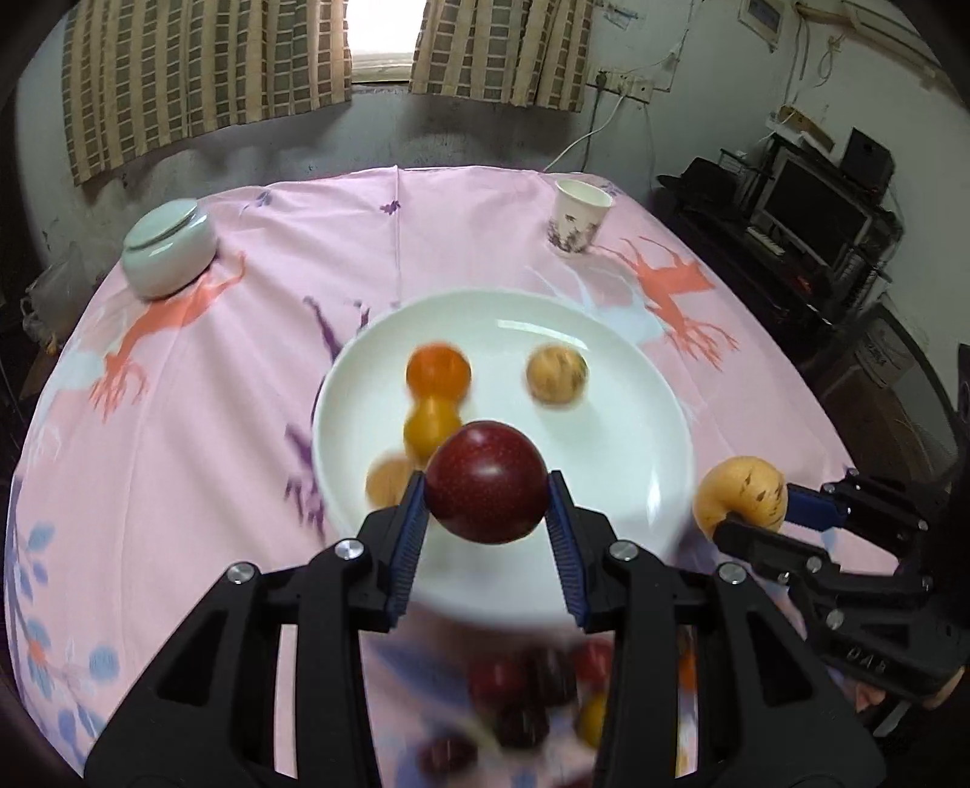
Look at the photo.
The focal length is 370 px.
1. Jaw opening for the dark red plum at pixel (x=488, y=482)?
3.7 cm
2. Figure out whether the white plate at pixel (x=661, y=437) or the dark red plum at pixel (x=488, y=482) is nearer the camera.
the dark red plum
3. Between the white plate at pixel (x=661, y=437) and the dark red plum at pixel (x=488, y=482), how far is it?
20.2 cm
